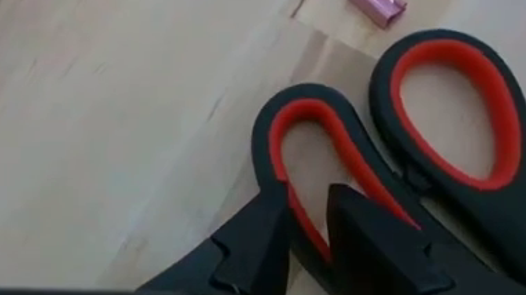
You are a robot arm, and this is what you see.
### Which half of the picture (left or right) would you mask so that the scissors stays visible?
left

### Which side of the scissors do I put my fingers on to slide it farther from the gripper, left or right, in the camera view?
left

